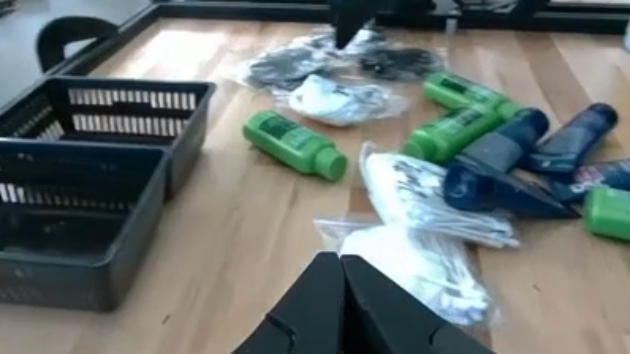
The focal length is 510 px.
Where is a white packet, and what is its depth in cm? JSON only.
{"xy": [404, 179], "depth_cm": 34.8}
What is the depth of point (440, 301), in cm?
28.2
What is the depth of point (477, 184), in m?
0.331
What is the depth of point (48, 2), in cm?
432.9
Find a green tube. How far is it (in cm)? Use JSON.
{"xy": [303, 147], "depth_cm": 40.9}
